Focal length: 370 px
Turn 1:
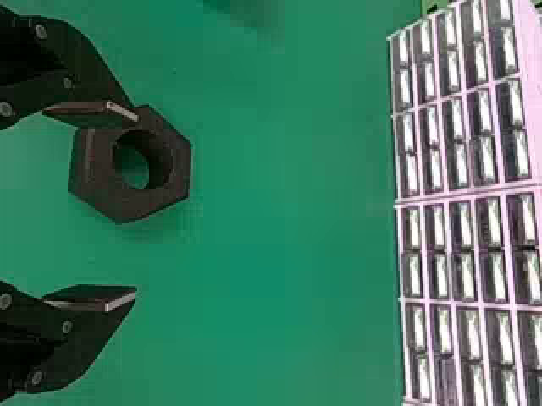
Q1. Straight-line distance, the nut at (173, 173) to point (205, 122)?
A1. 10.6 centimeters

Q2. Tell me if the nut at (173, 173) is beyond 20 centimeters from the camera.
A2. yes

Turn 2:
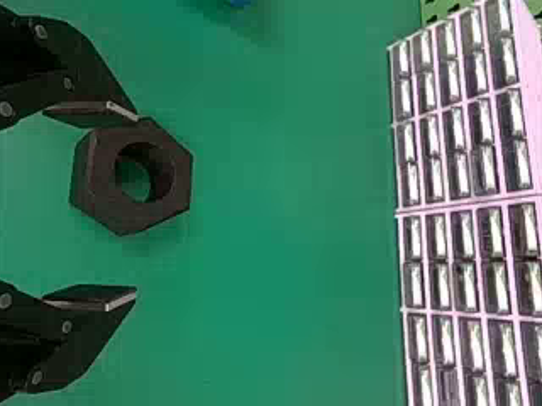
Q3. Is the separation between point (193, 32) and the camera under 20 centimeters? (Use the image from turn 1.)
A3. no

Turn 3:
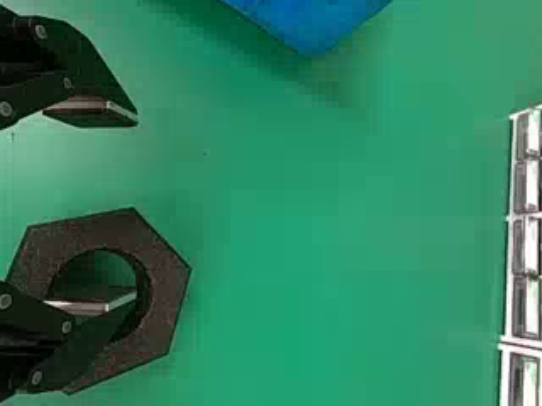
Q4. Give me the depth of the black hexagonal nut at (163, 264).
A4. 21.1 centimeters

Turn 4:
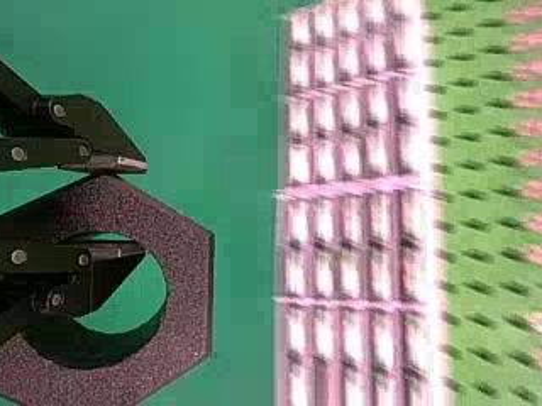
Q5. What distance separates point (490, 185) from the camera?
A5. 56.6 centimeters

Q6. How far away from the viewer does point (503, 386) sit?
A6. 50.9 centimeters

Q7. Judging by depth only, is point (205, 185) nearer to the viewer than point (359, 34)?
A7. yes

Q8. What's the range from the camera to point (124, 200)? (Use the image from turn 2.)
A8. 29.1 centimeters

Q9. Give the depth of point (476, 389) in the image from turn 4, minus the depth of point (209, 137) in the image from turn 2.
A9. 12.1 centimeters

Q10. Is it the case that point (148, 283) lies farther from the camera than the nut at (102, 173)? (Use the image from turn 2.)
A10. yes

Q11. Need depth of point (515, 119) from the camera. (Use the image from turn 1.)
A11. 50.2 centimeters

